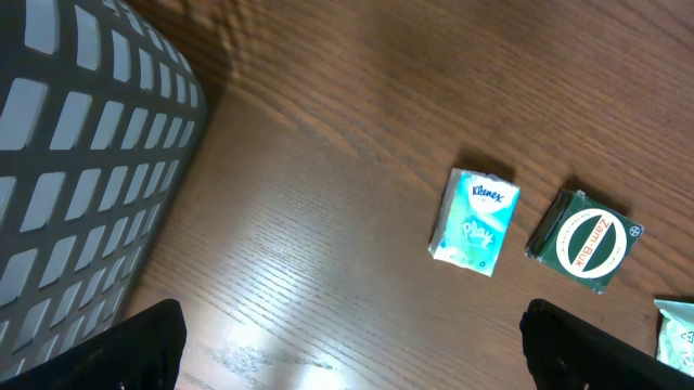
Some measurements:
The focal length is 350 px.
Prompt: You're trying to reach the Kleenex pack at x=475, y=221. Move left or right?
a: left b: right
Response: b: right

Prompt: If I wanted my jaws lined up with the dark green box at x=587, y=238, how far would I slide sideways?
a: left 18.8 centimetres b: right 18.8 centimetres
Response: b: right 18.8 centimetres

Prompt: By how much should the gripper move forward to bring its tips level with the Kleenex pack at x=475, y=221?
a: 16.7 centimetres b: 35.1 centimetres
Response: a: 16.7 centimetres

Prompt: how far in front of the tool tip is the dark green box at x=587, y=238, along the approach
a: 9.9 centimetres b: 44.6 centimetres c: 27.0 centimetres d: 16.3 centimetres
Response: d: 16.3 centimetres

